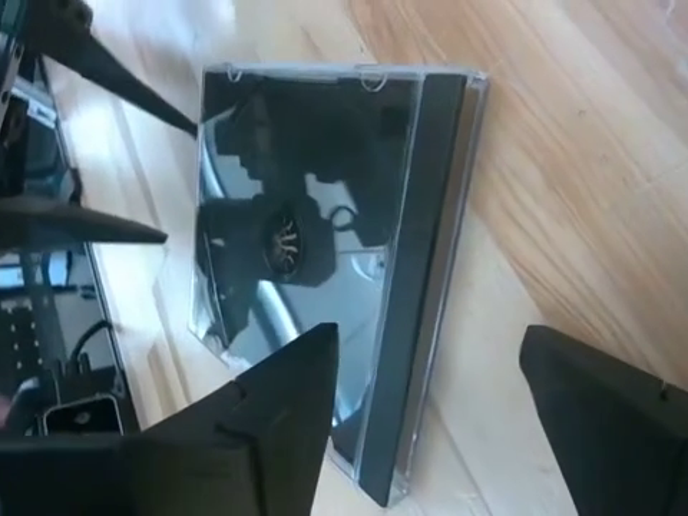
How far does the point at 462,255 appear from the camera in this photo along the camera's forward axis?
105mm

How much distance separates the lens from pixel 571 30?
0.085m

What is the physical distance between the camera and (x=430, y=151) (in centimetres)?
10.4

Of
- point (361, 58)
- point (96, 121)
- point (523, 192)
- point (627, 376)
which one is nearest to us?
point (627, 376)

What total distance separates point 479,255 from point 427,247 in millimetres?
12

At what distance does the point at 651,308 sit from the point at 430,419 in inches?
2.41

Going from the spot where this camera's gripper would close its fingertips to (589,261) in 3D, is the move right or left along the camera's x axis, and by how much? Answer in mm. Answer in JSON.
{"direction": "right", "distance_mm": 27}

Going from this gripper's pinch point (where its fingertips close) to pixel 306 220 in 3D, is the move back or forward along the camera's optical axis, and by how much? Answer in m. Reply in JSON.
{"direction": "forward", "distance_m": 0.033}

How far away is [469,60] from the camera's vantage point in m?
0.099

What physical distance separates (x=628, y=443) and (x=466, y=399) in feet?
0.155

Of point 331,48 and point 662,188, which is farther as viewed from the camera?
point 331,48

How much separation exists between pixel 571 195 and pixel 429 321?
43 millimetres

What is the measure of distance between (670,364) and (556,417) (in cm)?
2.3

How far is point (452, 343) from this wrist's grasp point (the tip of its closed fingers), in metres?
0.006

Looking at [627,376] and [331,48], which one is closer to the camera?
[627,376]

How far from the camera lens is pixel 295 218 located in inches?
5.64

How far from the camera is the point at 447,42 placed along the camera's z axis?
0.102m

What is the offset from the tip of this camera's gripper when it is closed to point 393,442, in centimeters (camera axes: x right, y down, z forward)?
(-0.9, 2.9, 1.4)

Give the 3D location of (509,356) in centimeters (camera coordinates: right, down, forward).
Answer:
(3.7, 2.2, 10.0)

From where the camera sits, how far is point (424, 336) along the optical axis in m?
0.112

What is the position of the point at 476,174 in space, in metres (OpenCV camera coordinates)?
(0.029, -0.018, 0.100)

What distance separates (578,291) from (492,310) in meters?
0.019

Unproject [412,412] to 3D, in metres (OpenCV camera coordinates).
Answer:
(0.018, 0.040, 0.119)

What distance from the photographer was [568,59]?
86mm

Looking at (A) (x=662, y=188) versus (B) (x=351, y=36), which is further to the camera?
(B) (x=351, y=36)

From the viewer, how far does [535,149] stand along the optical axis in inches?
3.58

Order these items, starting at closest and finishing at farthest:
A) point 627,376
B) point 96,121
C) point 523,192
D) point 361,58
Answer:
point 627,376 < point 523,192 < point 361,58 < point 96,121
